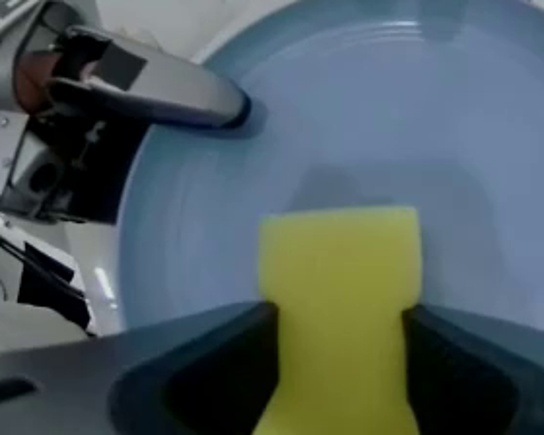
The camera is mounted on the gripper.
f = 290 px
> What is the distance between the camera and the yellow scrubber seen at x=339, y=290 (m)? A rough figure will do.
Seen from the camera, the yellow scrubber seen at x=339, y=290 lies at a depth of 0.10 m.
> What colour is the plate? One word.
Blue
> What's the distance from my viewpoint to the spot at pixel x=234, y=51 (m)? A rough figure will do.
Looking through the camera, the spot at pixel x=234, y=51 is about 0.16 m away.
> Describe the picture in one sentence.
A gripper holds a yellow sponge over a blue plate, with another robotic gripper at the plate's upper left edge.
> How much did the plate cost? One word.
Unknown
